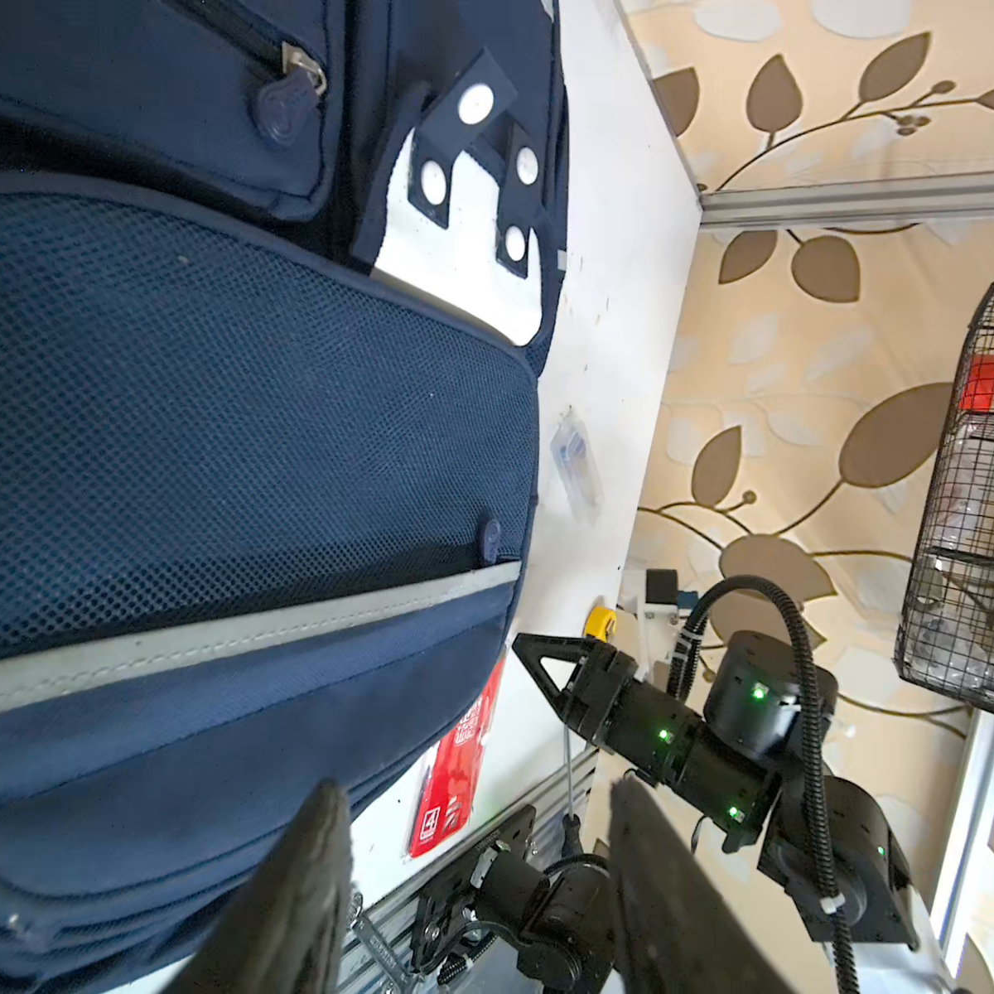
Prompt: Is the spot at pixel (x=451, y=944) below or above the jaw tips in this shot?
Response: Below.

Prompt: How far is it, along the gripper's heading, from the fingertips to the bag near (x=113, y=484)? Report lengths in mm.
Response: 55 mm.

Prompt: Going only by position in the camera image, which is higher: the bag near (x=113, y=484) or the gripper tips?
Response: The bag near (x=113, y=484).

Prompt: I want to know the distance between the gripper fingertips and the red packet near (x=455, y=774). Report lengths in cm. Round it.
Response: 42 cm.

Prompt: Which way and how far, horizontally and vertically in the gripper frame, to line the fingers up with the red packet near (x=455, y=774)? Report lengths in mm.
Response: 22 mm to the left, then 329 mm down.

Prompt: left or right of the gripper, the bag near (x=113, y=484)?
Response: Left.

